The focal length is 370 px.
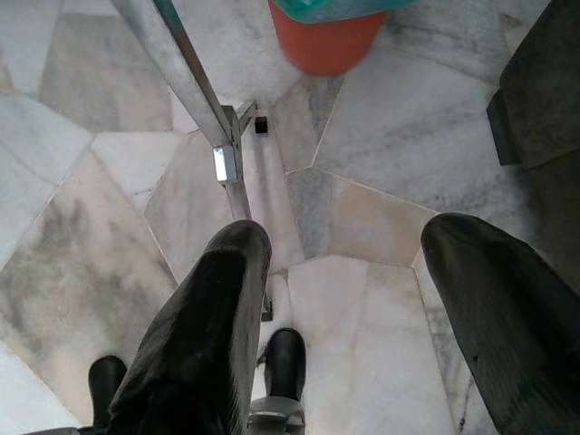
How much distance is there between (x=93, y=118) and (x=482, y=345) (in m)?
0.804

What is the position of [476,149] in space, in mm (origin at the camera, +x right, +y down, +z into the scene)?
(354, -119, 704)

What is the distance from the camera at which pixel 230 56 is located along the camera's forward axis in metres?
0.727

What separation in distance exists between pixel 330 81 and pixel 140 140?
38.9 cm

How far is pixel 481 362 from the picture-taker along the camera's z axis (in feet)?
0.248

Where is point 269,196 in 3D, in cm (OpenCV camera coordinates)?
(-4.2, -3.0, 69.4)

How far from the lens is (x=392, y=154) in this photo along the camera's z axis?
70.4cm

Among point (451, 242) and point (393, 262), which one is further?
point (393, 262)

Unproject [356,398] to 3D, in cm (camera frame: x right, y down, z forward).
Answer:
(11.5, 33.0, 64.9)

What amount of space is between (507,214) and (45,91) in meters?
0.932

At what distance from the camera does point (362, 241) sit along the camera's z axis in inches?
26.93

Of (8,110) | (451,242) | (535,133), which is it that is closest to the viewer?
(451,242)

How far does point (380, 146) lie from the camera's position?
70.6 centimetres

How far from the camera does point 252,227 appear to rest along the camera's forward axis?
0.309 ft

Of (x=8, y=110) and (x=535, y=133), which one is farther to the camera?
(x=8, y=110)

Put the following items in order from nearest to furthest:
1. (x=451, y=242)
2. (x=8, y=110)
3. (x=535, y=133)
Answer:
(x=451, y=242) → (x=535, y=133) → (x=8, y=110)

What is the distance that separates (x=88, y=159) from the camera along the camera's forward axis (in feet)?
2.330

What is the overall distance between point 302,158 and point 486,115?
0.368 metres

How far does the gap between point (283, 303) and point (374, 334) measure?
175mm

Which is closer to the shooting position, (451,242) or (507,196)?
(451,242)

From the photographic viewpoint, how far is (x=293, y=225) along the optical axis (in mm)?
689

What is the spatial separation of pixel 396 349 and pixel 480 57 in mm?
587

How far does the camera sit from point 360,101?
2.350ft
